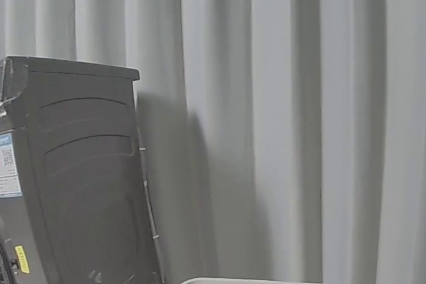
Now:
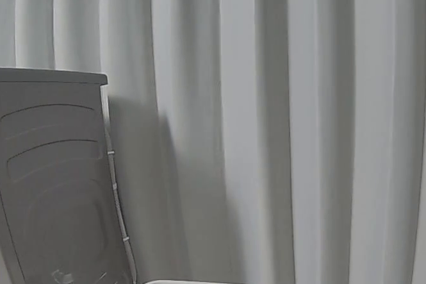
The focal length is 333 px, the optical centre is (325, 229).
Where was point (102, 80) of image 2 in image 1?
[135, 75]
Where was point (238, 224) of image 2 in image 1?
[267, 222]
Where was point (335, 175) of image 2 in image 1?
[367, 174]
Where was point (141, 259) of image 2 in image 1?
[169, 258]
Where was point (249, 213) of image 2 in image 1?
[279, 211]
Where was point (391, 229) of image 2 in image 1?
[420, 228]
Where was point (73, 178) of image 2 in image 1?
[107, 174]
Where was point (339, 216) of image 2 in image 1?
[369, 214]
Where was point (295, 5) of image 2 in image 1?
[328, 6]
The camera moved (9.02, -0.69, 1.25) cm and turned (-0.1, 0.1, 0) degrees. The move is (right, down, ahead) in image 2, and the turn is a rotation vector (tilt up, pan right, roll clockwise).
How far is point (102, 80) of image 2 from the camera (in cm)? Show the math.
Match in image 1: (135, 75)
Lens distortion: too large to triangulate
Estimated depth ~ 73.6 cm
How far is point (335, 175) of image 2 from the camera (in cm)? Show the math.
Match in image 1: (367, 174)
Lens distortion: small
Without the rotation = (367, 174) rotated by (0.1, -0.1, 0) degrees = (366, 173)
Shift in x = 366 - 335 = 31 px
Pixels from centre = 366 - 325 = 41 px
Depth = (focal length * move right - pixels from centre * move ahead) / shift = (333 * 9.02 - 41 * 1.25) / 31 = (3003.66 - 51.25) / 31 = 2952.41 / 31 = 95.2 cm
